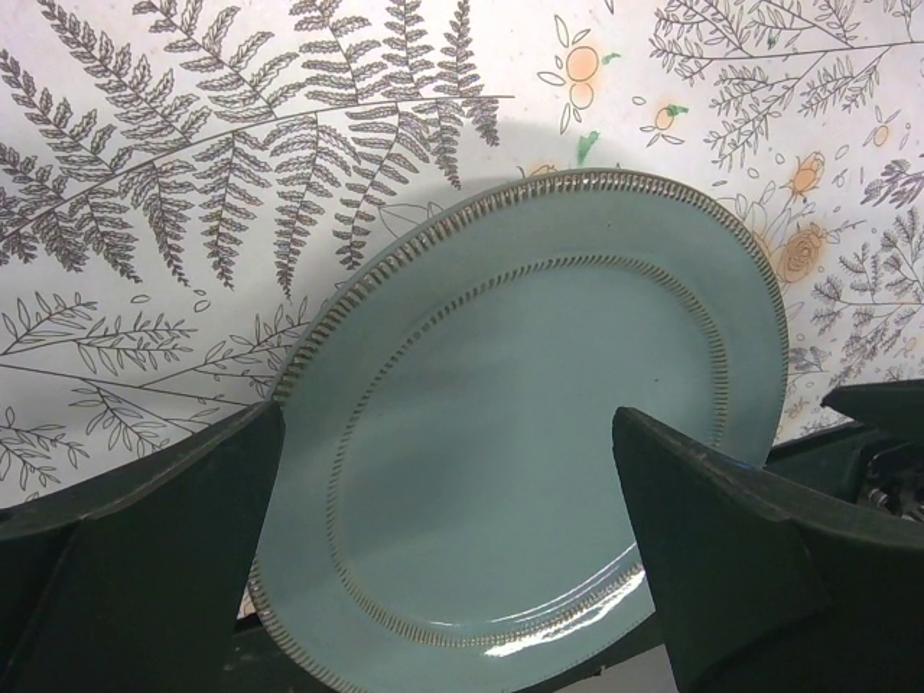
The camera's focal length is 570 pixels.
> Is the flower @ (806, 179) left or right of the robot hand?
To bring the tool in line with the flower @ (806, 179), nudge it right.
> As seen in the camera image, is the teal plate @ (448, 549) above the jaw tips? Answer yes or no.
No.
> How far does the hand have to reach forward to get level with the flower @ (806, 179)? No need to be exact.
Along the tool axis, the flower @ (806, 179) sits beyond the tool tip by 0.14 metres.
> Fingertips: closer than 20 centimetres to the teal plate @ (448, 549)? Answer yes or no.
yes
